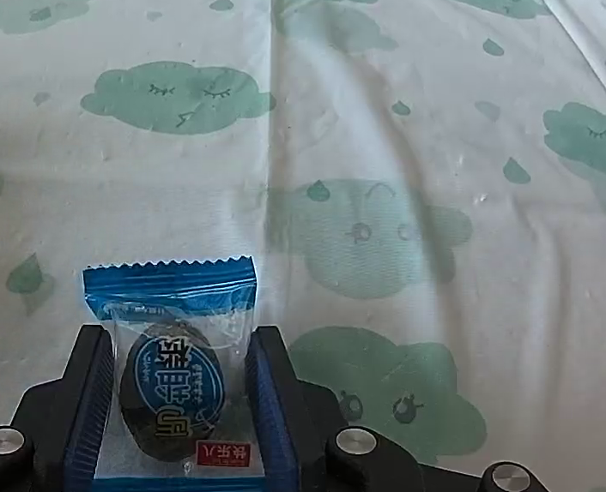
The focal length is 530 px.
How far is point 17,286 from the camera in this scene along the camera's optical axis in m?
0.14

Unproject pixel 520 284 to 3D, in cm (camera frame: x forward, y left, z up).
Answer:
(15.8, -7.0, -1.3)

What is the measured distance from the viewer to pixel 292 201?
0.17m

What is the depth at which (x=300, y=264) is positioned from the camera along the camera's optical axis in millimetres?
154

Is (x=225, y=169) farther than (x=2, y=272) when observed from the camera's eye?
Yes

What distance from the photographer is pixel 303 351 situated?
0.14 m

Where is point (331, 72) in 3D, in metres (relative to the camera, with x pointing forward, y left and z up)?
(0.211, -0.014, 0.071)

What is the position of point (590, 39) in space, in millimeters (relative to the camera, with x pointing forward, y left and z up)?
(264, -177, 113)

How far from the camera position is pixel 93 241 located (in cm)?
15.0

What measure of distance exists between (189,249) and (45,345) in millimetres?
50

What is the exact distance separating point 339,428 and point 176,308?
52 mm

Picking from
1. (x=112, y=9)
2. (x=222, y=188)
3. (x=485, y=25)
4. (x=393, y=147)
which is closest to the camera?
(x=222, y=188)

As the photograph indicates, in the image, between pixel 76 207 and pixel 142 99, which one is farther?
pixel 142 99

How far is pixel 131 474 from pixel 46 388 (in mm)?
35

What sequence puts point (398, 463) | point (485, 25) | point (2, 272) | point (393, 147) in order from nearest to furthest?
point (398, 463) < point (2, 272) < point (393, 147) < point (485, 25)

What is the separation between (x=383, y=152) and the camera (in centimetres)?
18.5

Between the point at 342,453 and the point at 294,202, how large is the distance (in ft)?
0.33

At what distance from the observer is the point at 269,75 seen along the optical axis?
205mm

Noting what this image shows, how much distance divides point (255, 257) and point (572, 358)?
10.3 centimetres

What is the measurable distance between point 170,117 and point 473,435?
14.7 centimetres

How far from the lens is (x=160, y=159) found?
172mm

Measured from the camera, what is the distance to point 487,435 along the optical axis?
12.9 cm

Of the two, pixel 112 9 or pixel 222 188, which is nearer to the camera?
pixel 222 188
